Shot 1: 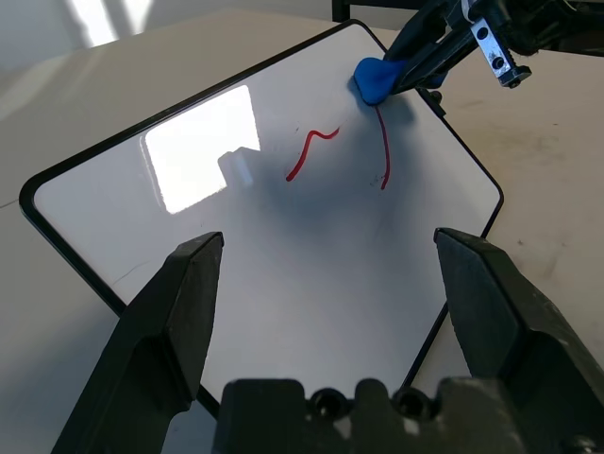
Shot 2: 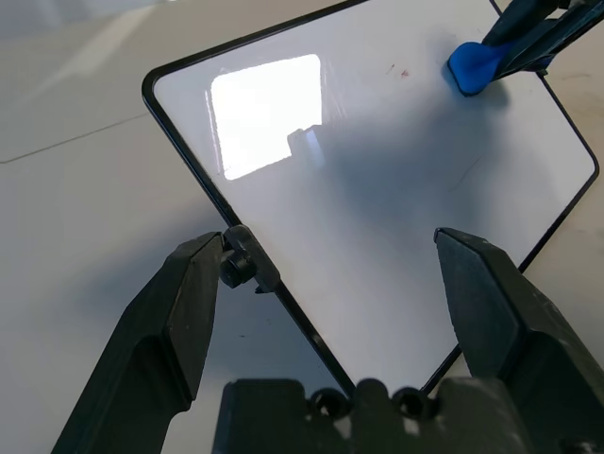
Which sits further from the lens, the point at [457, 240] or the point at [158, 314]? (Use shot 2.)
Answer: The point at [457, 240]
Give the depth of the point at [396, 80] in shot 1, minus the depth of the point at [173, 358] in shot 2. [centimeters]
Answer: 21.3 centimeters
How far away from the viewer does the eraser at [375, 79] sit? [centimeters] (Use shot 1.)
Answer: ~29.0 centimeters
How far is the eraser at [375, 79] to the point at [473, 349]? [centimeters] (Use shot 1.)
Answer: ~24.5 centimeters
